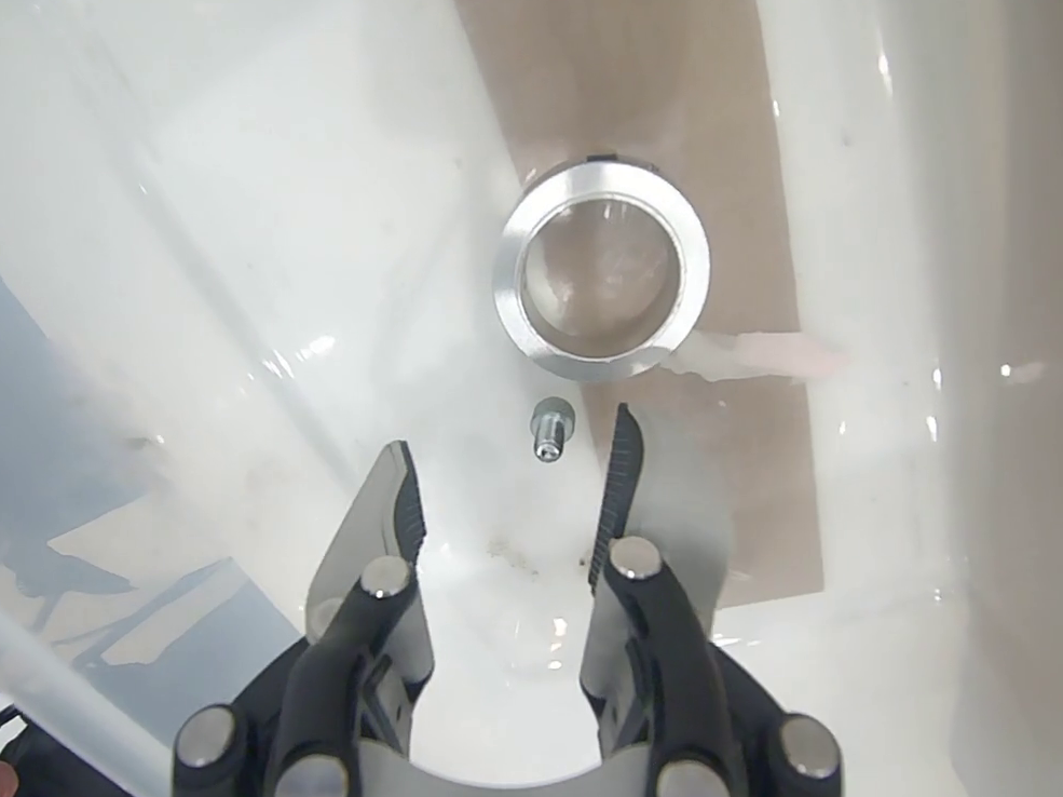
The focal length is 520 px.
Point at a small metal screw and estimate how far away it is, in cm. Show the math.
Location: (554, 420)
Endpoints: (536, 456), (564, 400)
Span in the image = sqrt((564 - 536)^2 + (456 - 400)^2) = 63 px
Real span ≈ 1.8 cm
Depth = focal length * real span / span in the image = 520 * 1.8 / 63 = 14.9 cm
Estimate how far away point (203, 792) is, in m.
0.062
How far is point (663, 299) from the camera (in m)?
0.133
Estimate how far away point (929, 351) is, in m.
0.135
